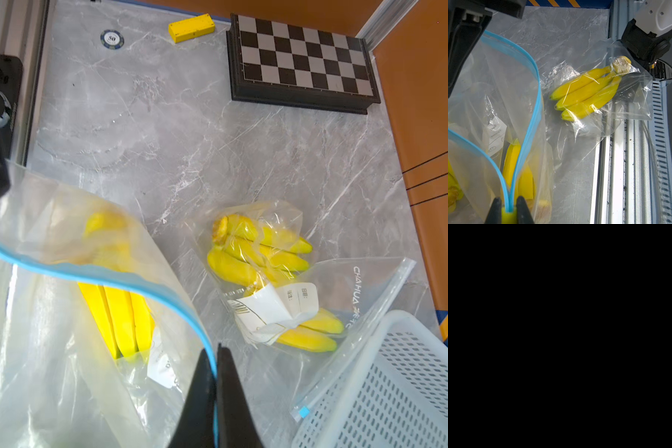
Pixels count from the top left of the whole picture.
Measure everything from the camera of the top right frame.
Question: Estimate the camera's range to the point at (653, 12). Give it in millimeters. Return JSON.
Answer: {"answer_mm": 366}

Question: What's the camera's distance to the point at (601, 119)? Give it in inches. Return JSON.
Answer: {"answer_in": 18.3}

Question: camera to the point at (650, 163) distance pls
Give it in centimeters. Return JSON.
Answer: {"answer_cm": 43.1}

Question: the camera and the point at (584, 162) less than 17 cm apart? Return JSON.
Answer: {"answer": false}

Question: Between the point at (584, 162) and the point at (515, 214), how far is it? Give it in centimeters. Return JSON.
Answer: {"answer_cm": 34.4}

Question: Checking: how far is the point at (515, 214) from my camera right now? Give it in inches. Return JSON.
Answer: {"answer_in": 3.2}

